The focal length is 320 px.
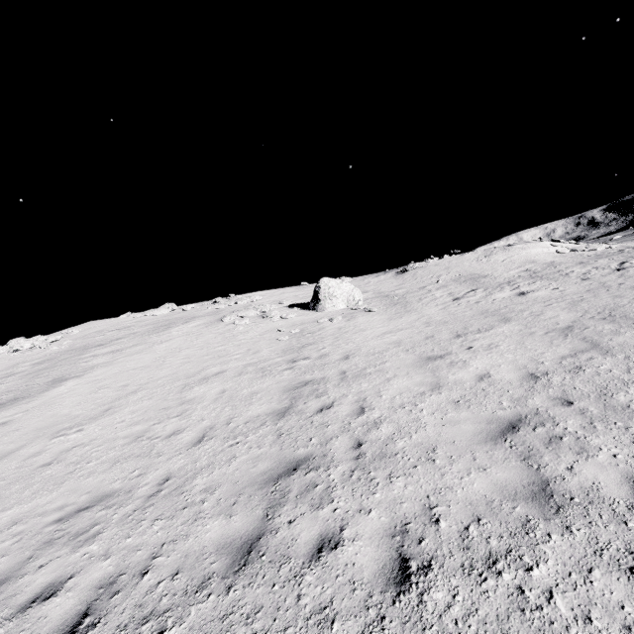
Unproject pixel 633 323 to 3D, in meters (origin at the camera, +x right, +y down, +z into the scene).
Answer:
(9.05, 0.18, 9.06)

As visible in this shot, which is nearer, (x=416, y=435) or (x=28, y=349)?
(x=416, y=435)

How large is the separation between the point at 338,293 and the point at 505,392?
558 inches

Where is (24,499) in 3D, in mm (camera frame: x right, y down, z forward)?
(-6489, 4052, 7027)

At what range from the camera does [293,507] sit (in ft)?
16.8

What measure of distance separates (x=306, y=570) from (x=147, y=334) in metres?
21.0

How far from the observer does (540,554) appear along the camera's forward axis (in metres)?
3.47

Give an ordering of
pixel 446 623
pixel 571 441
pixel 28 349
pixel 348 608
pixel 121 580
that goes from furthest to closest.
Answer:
pixel 28 349
pixel 571 441
pixel 121 580
pixel 348 608
pixel 446 623

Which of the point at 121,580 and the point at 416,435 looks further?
the point at 416,435

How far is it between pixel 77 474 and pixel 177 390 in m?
4.21

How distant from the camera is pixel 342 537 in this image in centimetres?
432

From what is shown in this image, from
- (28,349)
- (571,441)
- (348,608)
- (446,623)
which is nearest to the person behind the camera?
(446,623)

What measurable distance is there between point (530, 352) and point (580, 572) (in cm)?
670

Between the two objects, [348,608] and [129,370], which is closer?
[348,608]

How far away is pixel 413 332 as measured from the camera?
526 inches

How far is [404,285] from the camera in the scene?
87.7ft

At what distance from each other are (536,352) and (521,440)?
4.36 meters

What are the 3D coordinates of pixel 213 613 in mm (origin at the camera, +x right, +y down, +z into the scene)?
(-1208, 3462, 3699)

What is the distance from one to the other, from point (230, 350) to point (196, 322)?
8618mm

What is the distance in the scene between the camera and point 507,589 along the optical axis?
3.21 meters

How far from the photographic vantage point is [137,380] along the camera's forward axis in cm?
1343

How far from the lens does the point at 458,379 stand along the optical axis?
826cm

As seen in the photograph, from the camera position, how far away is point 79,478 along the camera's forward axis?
7402mm
